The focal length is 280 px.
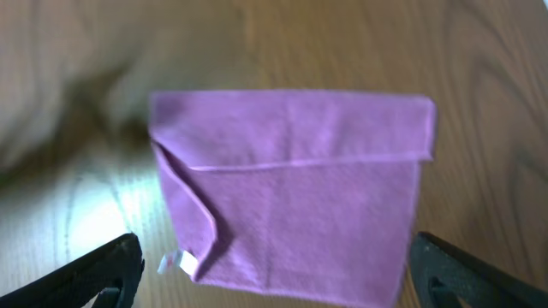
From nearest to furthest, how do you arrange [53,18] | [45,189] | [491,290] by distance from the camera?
[491,290]
[45,189]
[53,18]

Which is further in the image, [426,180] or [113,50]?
[113,50]

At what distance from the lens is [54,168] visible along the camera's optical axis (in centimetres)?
31.2

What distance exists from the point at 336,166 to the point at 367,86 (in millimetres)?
98

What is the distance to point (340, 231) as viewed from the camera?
294 mm

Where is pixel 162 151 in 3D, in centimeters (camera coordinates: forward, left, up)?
(31.2, 12.3, 0.2)

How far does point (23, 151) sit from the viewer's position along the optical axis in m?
0.32

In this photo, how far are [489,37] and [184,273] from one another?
433mm

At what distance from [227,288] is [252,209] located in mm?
86

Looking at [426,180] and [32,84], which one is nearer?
[426,180]

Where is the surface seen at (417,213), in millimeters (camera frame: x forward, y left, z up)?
(294, -156, -65)

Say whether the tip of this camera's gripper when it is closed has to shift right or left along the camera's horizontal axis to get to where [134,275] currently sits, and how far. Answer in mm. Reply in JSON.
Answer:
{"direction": "left", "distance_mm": 45}

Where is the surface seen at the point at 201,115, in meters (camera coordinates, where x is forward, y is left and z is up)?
(0.315, 0.079, 0.042)

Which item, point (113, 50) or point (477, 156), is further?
point (113, 50)

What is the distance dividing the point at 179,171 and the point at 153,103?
0.09m

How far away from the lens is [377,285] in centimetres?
28.6

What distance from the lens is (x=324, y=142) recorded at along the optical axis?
12.09 inches

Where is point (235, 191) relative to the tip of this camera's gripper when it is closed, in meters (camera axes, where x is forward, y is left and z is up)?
(0.208, 0.039, -0.007)

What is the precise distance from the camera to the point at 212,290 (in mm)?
290

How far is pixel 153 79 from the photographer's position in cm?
32.2

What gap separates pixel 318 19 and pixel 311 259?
273 mm

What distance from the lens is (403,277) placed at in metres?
0.29

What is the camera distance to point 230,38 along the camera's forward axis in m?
0.33

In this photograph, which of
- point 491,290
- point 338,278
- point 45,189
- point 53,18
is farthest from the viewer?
point 53,18

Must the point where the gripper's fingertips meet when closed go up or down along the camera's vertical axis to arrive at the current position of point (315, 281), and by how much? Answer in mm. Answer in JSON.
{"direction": "down", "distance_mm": 100}

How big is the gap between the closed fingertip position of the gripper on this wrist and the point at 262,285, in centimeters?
22.0

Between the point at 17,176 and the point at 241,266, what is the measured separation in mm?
274
